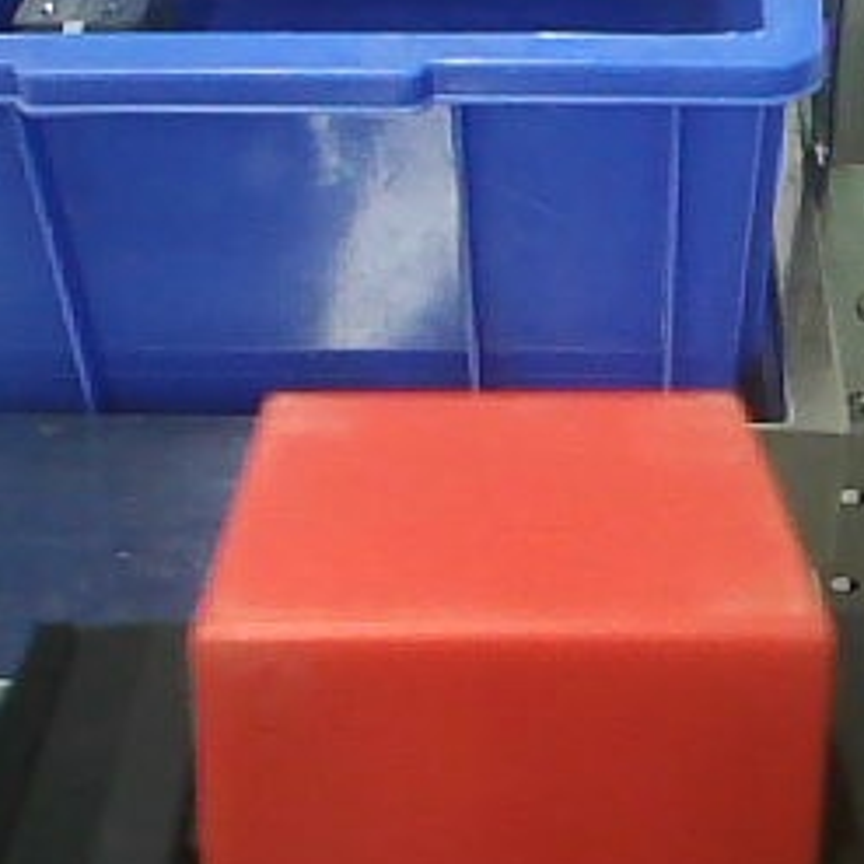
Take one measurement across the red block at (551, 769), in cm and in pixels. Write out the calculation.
Physical span: about 3.3 cm
Endpoints: (201, 769), (823, 769)
Apparent span = 823 - 201 = 622 px
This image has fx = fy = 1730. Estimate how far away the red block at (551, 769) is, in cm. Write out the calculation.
Depth = focal length * physical span / apparent span = 1730 * 3.3 / 622 = 9.2 cm
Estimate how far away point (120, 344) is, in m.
0.570
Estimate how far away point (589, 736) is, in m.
0.092
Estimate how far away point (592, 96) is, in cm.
48.1
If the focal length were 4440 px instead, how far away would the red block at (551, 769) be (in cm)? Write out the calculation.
Depth = focal length * physical span / apparent span = 4440 * 3.3 / 622 = 23.6 cm
